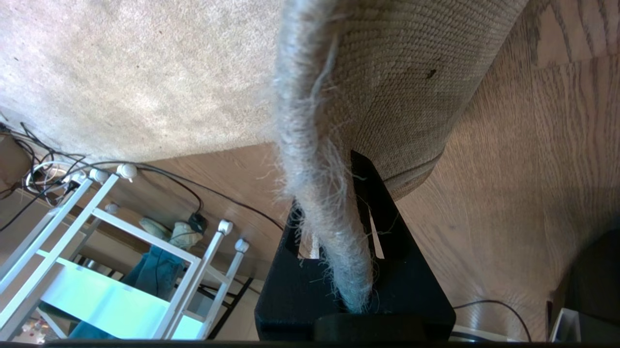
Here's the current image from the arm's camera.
Input: Can you tell how far the floor seen at column 542, row 145 is from the camera in centimetres?
Output: 36.3
Input: Can you tell how far the white metal rack seen at column 111, row 251 is from the camera in centimetres?
Output: 178.6
Input: Can you tell how far the point at column 480, row 199 is from the camera in centimetres?
Output: 48.7
Input: Can you tell how far the point at column 523, row 122 is from the camera in centimetres?
Output: 34.6
Input: Can you tell how far the point at column 457, row 232 is from the camera in centimetres?
Output: 59.1
Input: Can you tell how far the point at column 94, row 88 is from the camera in centimetres?
Output: 57.5
Input: Along the viewing direction, how far away is the point at column 102, row 65 in centimetres?
Output: 50.5
